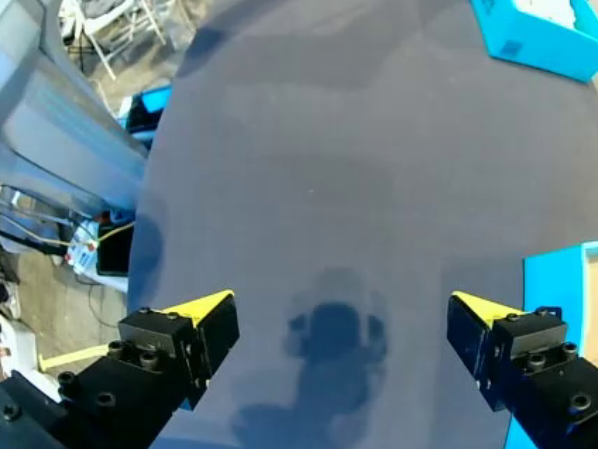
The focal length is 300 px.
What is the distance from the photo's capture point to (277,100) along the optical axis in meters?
0.475

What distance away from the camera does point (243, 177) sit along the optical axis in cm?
45.5

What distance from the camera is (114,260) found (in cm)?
91.9

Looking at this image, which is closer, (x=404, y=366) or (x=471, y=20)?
(x=404, y=366)

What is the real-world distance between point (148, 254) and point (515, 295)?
0.590m

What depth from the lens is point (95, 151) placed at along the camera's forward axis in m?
0.626

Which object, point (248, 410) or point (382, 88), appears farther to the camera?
point (382, 88)

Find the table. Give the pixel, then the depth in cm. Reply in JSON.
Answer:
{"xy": [339, 124], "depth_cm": 45.0}

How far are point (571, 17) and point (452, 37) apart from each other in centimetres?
33.6

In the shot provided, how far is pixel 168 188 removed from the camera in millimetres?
472

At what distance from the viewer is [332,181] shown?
0.435m

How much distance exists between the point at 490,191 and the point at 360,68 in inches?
12.20

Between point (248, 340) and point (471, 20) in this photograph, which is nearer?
point (248, 340)

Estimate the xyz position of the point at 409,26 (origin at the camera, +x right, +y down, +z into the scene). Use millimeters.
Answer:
(215, -402, 474)

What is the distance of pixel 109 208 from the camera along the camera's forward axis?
2.985 feet

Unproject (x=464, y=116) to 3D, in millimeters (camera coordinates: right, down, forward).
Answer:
(279, -181, 423)

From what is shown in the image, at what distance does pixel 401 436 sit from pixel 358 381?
122mm

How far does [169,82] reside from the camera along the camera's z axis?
1488mm
